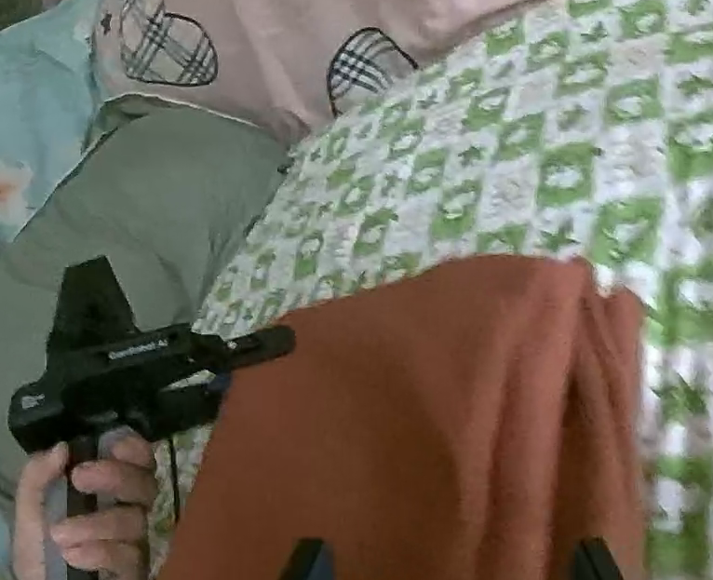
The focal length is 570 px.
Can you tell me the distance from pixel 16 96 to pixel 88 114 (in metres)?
0.12

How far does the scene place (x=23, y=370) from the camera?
0.55 m

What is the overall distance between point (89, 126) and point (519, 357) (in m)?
0.78

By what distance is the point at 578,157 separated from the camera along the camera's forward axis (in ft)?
1.02

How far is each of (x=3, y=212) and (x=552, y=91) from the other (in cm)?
68.7

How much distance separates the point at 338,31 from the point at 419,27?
0.09 metres

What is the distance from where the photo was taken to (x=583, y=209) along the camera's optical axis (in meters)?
0.29

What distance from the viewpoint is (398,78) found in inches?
22.23

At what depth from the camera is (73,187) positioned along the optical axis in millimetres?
681

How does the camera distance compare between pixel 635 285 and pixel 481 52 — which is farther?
pixel 481 52

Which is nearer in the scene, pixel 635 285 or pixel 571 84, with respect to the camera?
pixel 635 285

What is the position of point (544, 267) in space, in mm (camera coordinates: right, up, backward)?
(73, 10, -218)

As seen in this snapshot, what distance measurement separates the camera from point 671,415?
185mm

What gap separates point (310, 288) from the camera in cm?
46.5

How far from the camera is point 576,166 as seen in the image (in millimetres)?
307

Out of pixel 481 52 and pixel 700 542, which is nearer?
pixel 700 542

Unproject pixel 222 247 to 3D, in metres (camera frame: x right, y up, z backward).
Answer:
(-0.156, 0.053, -0.657)

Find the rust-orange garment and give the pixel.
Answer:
[418, 535]
